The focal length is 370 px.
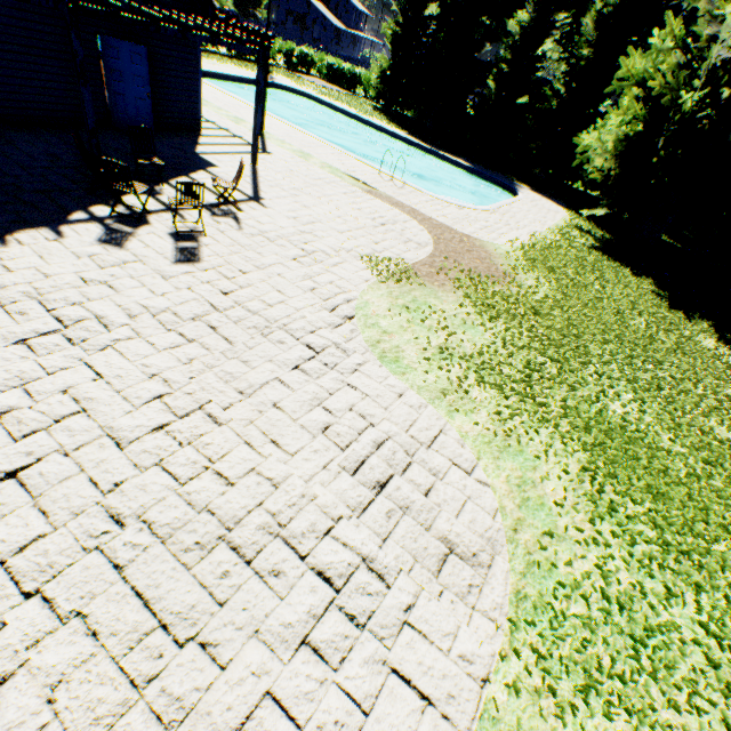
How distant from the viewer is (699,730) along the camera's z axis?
3590mm

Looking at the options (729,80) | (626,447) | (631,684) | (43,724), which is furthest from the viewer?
(729,80)

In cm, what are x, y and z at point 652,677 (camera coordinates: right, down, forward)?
(300, 326, 381)

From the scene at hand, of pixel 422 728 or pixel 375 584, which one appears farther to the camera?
pixel 375 584

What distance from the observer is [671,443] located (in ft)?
22.7

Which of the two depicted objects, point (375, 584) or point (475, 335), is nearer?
point (375, 584)

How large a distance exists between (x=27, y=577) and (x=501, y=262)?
1259 cm

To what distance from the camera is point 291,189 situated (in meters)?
11.6

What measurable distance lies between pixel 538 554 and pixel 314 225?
8950 mm

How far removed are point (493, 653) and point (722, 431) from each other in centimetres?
790

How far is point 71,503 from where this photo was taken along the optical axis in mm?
3551

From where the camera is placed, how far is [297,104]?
1096 inches

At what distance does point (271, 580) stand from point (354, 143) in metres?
29.8

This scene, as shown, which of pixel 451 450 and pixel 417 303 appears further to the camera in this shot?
pixel 417 303

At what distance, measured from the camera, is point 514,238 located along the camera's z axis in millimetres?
14328

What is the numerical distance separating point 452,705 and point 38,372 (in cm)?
573

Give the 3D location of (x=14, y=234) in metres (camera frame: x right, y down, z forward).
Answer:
(-6.01, -2.24, 6.25)

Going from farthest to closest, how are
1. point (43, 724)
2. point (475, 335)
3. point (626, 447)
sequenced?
point (475, 335) → point (626, 447) → point (43, 724)

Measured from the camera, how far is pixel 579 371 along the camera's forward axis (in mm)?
8102

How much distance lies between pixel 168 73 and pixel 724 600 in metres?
17.8

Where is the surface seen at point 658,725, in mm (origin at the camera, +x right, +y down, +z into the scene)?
(2834, 3485, 3535)

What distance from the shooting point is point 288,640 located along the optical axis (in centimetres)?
323

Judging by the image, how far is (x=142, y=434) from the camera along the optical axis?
14.0 ft
